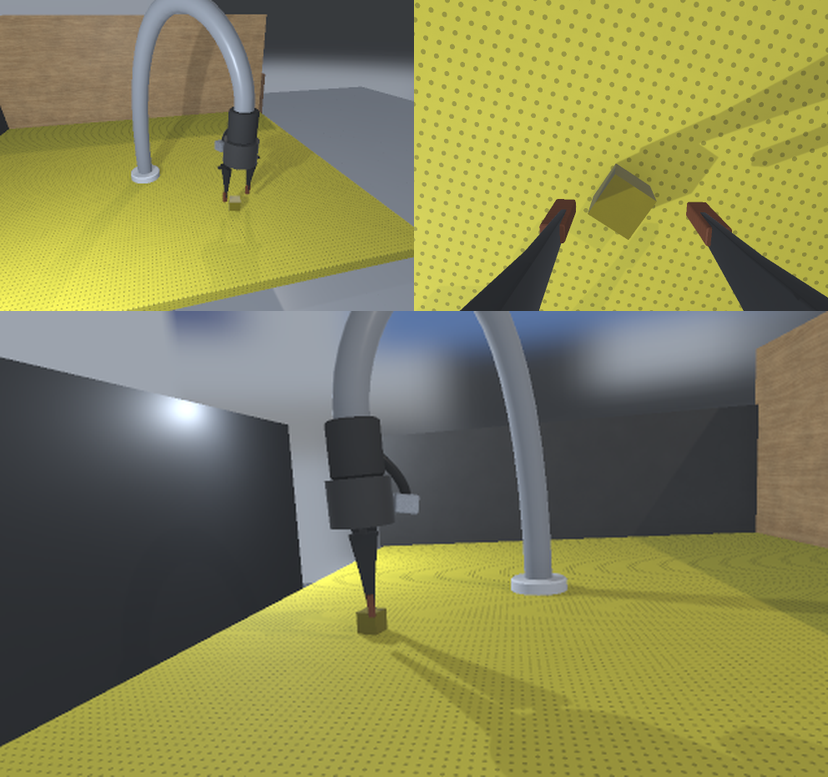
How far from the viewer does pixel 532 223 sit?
0.518 feet

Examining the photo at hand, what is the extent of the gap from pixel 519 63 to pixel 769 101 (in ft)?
0.529

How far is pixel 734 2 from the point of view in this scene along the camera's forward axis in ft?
0.438

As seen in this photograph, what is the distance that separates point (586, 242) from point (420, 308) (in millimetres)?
139

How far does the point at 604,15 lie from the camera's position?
134 mm

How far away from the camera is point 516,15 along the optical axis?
134 millimetres

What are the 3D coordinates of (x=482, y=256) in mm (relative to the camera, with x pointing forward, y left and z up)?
(162, 100, -73)

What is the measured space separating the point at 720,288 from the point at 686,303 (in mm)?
27

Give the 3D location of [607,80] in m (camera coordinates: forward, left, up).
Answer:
(0.141, 0.009, 0.048)

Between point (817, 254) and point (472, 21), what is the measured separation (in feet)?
0.913

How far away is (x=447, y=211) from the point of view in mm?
156

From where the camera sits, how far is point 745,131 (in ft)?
0.485

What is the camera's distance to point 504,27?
135mm

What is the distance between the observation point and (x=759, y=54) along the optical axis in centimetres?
13.9

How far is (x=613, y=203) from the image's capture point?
0.126 meters

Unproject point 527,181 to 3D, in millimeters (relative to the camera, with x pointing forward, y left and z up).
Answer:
(152, 65, -17)

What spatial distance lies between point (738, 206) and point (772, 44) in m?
0.106

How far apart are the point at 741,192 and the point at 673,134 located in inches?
2.39
